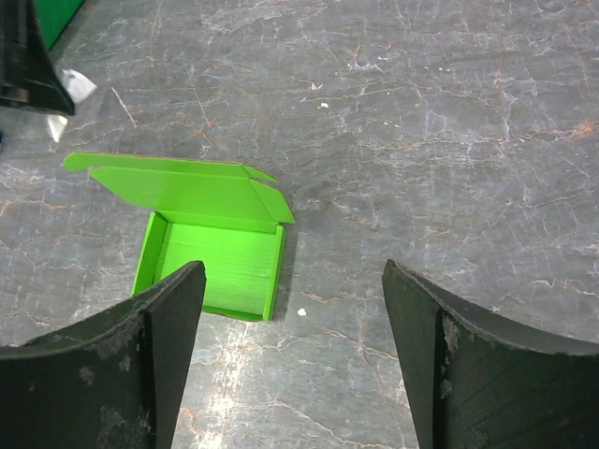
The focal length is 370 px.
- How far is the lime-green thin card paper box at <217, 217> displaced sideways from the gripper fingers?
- 0.068 metres to the left.
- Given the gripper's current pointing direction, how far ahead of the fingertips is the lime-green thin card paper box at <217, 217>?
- 0.133 metres.
